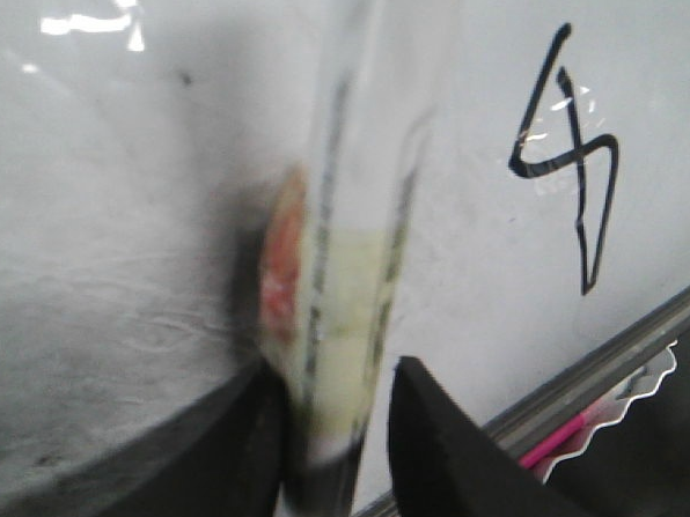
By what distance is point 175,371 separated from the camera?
0.318 feet

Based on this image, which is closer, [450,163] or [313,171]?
[313,171]

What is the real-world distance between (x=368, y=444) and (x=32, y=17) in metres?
0.11

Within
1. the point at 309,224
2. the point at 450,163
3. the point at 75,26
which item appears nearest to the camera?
the point at 75,26

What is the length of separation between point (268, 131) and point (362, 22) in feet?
0.08

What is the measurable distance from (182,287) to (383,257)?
4.1cm

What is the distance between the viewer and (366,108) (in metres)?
0.09

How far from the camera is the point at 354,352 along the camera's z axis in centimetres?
8.8

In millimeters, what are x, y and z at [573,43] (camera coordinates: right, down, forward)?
(49, -46, 122)

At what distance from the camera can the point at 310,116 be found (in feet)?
0.30

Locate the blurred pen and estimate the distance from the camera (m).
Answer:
[345,327], 0.086 m

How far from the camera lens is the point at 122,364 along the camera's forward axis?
0.09m

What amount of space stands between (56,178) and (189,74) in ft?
0.07

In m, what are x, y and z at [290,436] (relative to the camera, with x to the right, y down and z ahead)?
(-0.009, 0.030, 0.097)

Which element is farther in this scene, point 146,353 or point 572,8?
point 572,8

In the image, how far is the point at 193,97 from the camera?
0.08 meters

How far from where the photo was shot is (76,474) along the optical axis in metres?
0.09

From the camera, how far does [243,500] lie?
0.225ft
